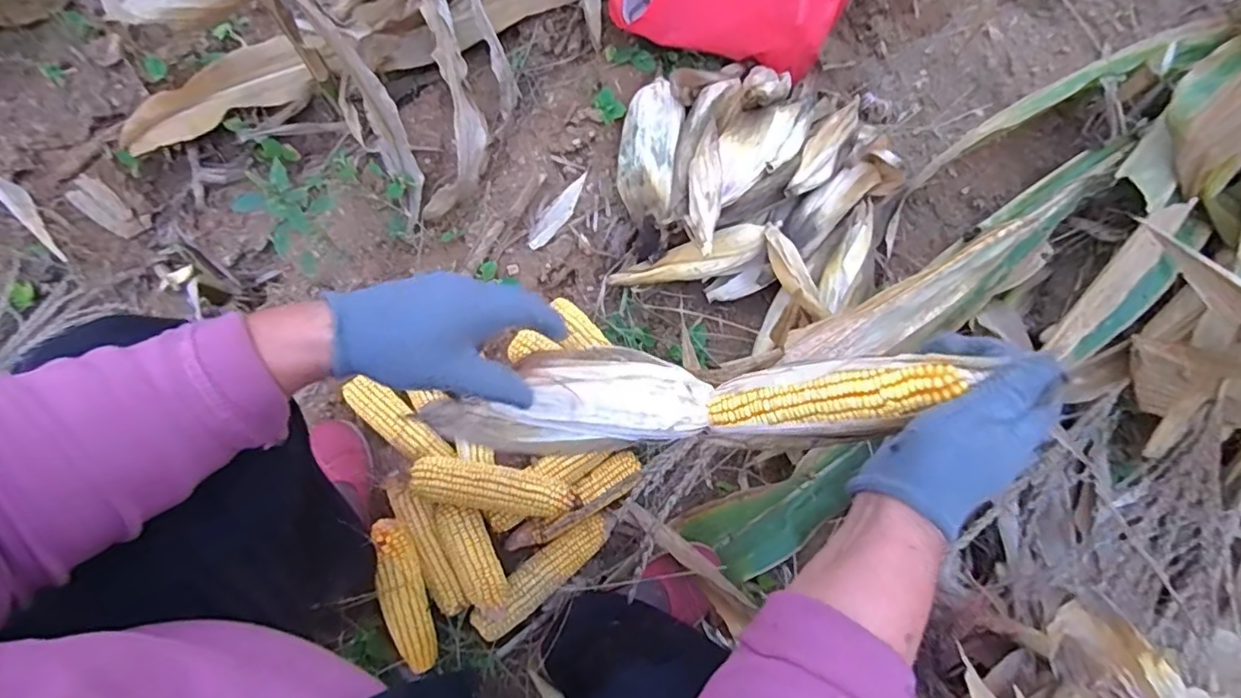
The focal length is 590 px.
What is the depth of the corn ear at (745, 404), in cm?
46.6
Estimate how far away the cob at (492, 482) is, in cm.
65.1
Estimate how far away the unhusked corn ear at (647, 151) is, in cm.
78.1
